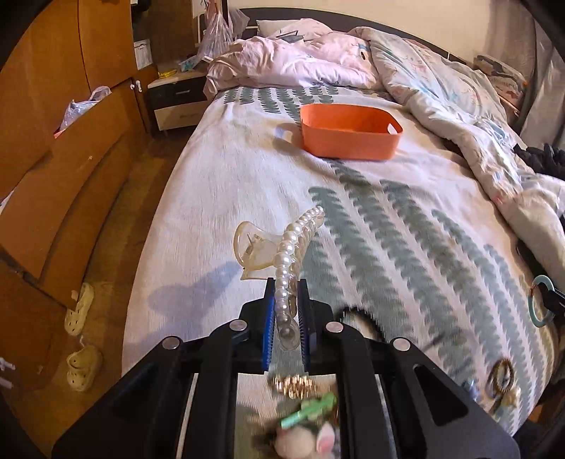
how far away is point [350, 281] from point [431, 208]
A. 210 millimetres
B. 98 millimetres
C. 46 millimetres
A

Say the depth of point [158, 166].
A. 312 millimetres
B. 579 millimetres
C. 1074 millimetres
C

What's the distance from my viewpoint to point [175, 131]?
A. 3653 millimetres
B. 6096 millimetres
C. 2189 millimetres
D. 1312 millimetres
D

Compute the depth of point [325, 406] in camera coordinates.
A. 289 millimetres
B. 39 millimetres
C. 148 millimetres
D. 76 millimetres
C

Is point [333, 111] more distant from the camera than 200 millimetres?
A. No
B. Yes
B

